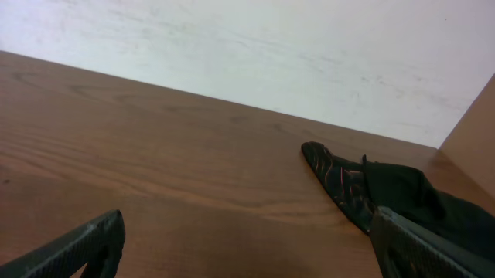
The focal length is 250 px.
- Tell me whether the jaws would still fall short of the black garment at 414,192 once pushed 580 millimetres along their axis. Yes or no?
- No.
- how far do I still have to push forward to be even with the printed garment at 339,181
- Roughly 10.6 inches.
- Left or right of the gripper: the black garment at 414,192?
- Right, no doubt.
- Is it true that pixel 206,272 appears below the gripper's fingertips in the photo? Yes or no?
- Yes.
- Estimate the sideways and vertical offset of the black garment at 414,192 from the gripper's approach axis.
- To line the gripper up with the black garment at 414,192 in its own frame, it should move 10.7 inches to the right and 6.9 inches down.
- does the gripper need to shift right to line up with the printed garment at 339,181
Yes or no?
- Yes.
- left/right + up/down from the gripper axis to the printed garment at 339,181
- You'd move 6.0 inches to the right and 6.4 inches down.
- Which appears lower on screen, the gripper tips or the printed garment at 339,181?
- In the frame, the gripper tips appear lower than the printed garment at 339,181.
